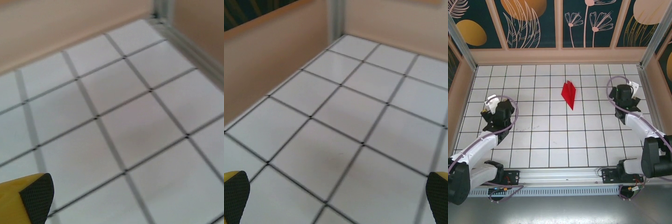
**Question:** Moving forward 43 cm along where it's aimed, does the hand stay short of the metal rail @ (221, 84)?
**Answer:** No

**Question:** Which way to the metal rail @ (221, 84) from the tool tip, left or right?
**Answer:** right

